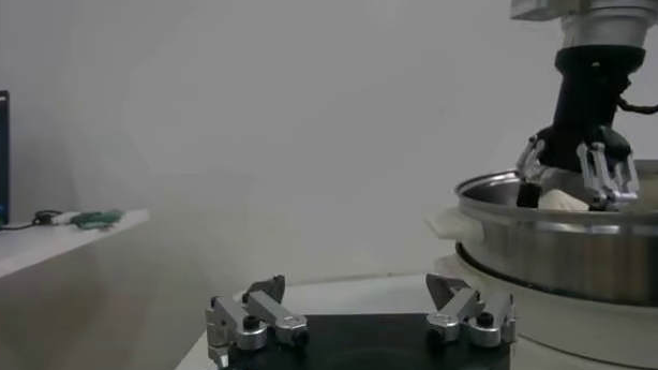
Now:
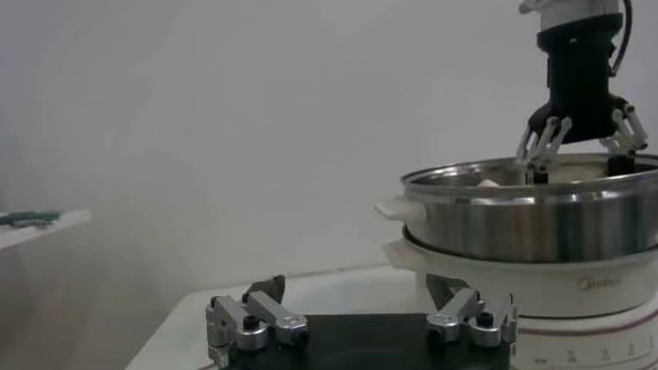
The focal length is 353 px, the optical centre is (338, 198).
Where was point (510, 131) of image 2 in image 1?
hidden
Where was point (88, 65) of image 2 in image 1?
[145, 71]
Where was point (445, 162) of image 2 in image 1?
[507, 168]
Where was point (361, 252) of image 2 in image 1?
[410, 257]
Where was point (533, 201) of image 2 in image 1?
[616, 230]
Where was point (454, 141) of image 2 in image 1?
[517, 139]
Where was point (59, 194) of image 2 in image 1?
[122, 194]
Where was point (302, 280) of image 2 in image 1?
[348, 284]
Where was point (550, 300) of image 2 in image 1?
[635, 347]
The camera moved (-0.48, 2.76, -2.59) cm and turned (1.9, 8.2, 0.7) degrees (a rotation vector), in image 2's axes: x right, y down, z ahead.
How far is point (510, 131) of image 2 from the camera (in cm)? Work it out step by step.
Same point in image 1: hidden, so can't triangulate
Depth by eye ~ 75.8 cm
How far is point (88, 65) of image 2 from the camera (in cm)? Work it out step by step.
Same point in image 1: (145, 71)
Lens distortion: small
With the camera's turn undone = (145, 71) rotated by (-1.9, -8.2, -0.7) degrees = (75, 75)
Shift in x = 75 - 88 = -13 px
Pixels from centre = 75 - 338 = -263 px
Depth = (focal length * move right - pixels from centre * move ahead) / shift = (353 * (-0.48) - (-263) * (-2.59)) / (-13) = (-169.44 - 681.17) / (-13) = -850.61 / (-13) = 65.4 cm
